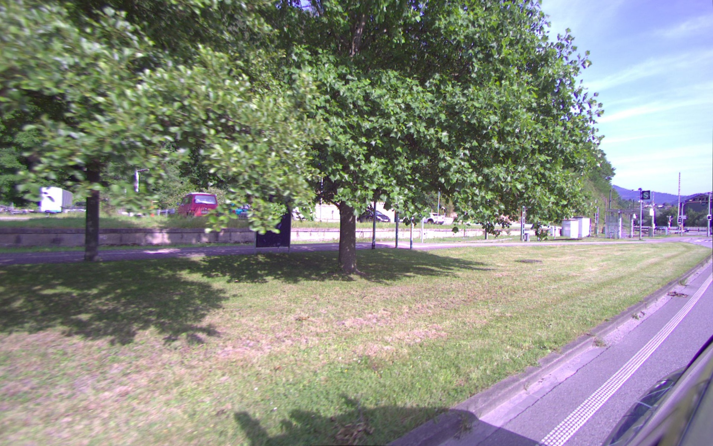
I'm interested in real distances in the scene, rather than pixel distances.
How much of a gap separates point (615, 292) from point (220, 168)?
8.04 metres

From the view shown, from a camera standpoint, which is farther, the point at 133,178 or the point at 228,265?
the point at 228,265

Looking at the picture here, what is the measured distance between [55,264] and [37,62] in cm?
929

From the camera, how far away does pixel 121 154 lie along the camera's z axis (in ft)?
7.79

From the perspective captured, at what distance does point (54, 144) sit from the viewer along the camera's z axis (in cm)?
230

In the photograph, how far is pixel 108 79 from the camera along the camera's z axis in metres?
2.50

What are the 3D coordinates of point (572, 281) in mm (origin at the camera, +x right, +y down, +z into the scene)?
(5338, 1461, 8925)

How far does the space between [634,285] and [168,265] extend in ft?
38.3

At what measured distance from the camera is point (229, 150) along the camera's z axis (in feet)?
8.79

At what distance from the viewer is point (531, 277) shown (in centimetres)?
960

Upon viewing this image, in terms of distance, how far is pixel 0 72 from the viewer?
2.27 metres

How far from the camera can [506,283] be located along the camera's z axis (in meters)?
8.61

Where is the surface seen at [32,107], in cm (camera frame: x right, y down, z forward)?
(-199, -67, 230)

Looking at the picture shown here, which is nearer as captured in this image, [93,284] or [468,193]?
[468,193]

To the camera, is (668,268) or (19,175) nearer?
(19,175)

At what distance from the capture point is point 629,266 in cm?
1228

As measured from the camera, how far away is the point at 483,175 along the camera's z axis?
23.0 feet

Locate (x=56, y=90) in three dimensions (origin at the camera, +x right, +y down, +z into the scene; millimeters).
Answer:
(-1784, -744, 2228)

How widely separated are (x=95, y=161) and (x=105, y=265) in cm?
887

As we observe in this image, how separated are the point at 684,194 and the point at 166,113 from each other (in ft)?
304

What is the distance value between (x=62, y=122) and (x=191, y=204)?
22846mm

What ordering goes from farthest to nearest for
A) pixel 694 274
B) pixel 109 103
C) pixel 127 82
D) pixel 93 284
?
pixel 694 274 → pixel 93 284 → pixel 127 82 → pixel 109 103

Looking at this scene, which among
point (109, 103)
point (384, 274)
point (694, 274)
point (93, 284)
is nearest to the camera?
point (109, 103)
